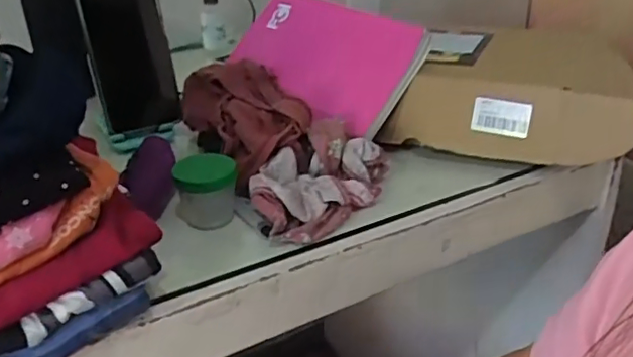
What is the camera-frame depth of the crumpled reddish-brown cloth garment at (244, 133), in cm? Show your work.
Edge pixels: (245, 59), (245, 195)
Actual size parallel to the image plane ≈ 13.0 cm
Apparent size = 195 - 59 = 136 px
Focal length ≈ 590 px
Distance = focal length · actual size / apparent size = 590 · 13.0 / 136 = 56.4 cm
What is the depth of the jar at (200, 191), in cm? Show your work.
Edge pixels: (204, 153), (204, 229)
Actual size parallel to the image plane ≈ 6.2 cm
Apparent size = 229 - 153 = 76 px
Distance = focal length · actual size / apparent size = 590 · 6.2 / 76 = 48.1 cm
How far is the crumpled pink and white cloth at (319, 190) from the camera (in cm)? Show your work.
Edge pixels: (270, 236), (377, 144)
Actual size parallel to the image plane ≈ 11.6 cm
Apparent size = √((377 - 270)² + (236 - 144)²) = 141 px
Distance = focal length · actual size / apparent size = 590 · 11.6 / 141 = 48.5 cm
